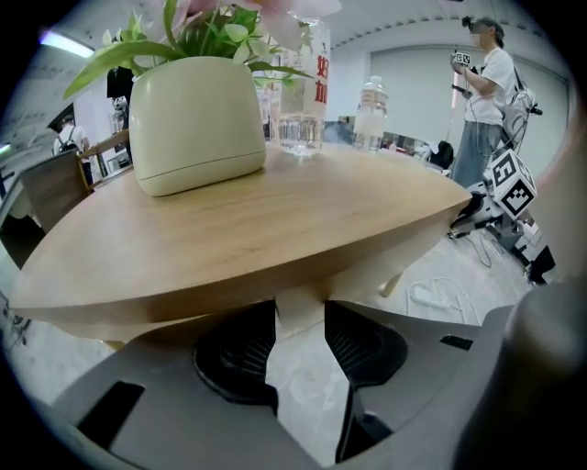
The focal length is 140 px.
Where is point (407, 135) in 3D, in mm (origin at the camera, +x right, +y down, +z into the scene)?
(1934, -1710, 1727)

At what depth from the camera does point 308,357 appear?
0.322m

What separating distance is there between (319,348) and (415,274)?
0.558 m

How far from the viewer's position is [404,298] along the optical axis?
0.452 metres

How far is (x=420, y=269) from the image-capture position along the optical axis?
55.8 centimetres

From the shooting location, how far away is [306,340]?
14.25 inches

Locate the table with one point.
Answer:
[239,220]

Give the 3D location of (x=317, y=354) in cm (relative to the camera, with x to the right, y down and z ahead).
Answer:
(6.1, 35.7, 32.7)

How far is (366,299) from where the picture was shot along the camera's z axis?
46.3cm

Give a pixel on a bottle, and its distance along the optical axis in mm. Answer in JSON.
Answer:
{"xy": [372, 114], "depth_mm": 244}

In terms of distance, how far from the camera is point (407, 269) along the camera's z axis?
0.565 meters

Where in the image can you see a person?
[481,100]

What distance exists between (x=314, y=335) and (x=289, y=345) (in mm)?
82

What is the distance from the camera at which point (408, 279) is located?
52.1 centimetres

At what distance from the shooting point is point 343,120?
8.383ft

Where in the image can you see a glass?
(298, 128)

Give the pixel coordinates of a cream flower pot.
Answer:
(196, 124)
